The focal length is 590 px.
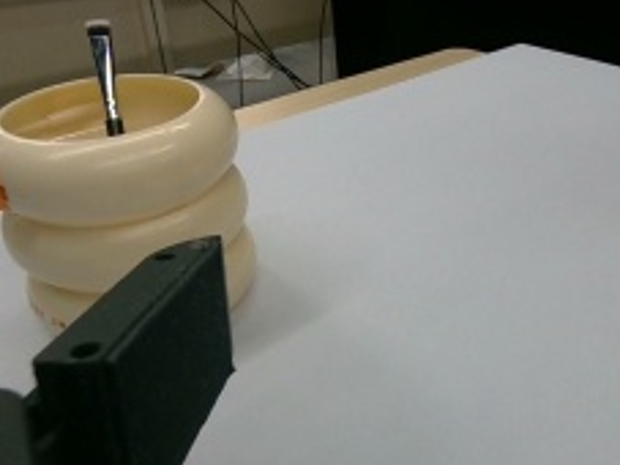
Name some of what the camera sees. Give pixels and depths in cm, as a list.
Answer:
- cup (110, 190): 23.1 cm

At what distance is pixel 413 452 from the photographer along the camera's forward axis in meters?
0.220

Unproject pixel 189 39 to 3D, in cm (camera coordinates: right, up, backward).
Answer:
(-32.1, 52.9, -169.0)

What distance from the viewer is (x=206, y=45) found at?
1.721 metres

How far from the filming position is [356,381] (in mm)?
253

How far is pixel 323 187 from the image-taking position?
402 mm

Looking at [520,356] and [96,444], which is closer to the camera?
[96,444]

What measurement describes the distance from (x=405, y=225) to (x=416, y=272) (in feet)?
0.153

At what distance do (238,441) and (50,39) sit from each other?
1.523 metres

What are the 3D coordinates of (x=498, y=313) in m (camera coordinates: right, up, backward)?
(0.092, -0.039, -0.280)

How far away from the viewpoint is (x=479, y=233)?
339 mm

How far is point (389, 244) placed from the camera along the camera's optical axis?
338 mm

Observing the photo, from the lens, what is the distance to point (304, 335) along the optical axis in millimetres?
281

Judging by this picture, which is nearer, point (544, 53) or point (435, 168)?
point (435, 168)

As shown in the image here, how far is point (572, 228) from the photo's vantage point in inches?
13.25

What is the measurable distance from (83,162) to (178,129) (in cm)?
3.6

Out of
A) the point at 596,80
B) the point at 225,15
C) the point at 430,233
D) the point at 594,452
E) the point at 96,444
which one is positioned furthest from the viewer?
the point at 225,15

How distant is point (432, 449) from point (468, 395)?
0.032 meters
